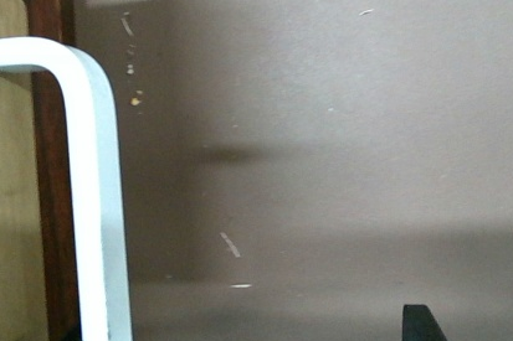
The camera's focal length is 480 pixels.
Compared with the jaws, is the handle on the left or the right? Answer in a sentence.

Pretty sure it's left.

